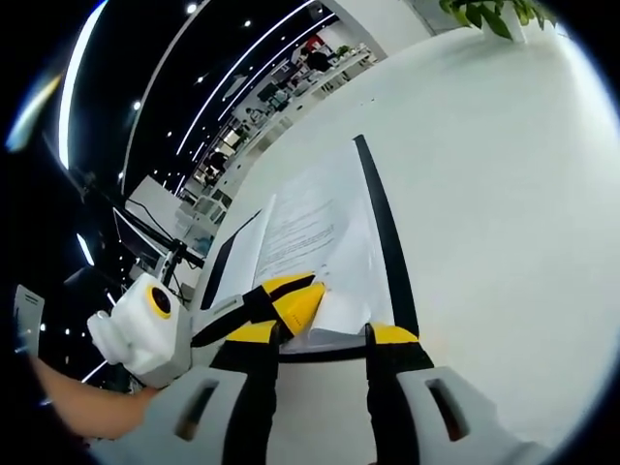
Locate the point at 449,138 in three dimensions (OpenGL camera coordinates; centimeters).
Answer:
(14.2, 10.6, -16.8)

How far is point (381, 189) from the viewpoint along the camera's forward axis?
0.203 meters

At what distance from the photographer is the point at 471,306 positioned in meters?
0.091

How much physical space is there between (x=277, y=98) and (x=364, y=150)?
5732mm

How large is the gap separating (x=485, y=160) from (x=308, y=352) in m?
0.226

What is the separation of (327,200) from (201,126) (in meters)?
6.193

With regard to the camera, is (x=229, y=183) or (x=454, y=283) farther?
(x=229, y=183)

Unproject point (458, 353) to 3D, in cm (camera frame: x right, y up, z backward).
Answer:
(7.9, -6.5, -8.1)

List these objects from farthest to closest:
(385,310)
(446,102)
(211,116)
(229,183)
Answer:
1. (211,116)
2. (229,183)
3. (446,102)
4. (385,310)

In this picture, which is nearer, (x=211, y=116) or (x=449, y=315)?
(x=449, y=315)

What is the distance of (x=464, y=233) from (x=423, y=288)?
4.9 cm

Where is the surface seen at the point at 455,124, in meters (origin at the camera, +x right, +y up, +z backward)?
(0.158, 0.129, -0.169)

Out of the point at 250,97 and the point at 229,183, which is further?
the point at 250,97

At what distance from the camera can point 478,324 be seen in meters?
0.082

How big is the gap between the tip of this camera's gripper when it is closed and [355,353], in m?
0.031

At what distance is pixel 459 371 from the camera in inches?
2.91

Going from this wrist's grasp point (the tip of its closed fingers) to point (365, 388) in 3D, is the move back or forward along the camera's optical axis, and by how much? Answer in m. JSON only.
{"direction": "back", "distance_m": 0.020}

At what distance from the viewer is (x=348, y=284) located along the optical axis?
15.5 cm

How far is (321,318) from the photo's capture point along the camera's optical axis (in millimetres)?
144

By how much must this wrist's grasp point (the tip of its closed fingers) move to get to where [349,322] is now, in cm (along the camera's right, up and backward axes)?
(1.8, 0.3, -0.7)

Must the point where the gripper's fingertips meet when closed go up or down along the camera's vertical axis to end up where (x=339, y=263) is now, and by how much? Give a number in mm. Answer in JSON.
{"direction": "up", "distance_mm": 39}

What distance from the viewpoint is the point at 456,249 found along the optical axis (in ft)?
0.381

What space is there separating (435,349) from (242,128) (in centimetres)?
619.6

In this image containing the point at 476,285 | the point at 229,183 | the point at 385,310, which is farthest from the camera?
the point at 229,183

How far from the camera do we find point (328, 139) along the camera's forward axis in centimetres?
40.8

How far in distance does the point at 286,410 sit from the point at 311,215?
0.220 meters

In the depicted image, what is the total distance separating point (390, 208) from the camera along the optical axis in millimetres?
180
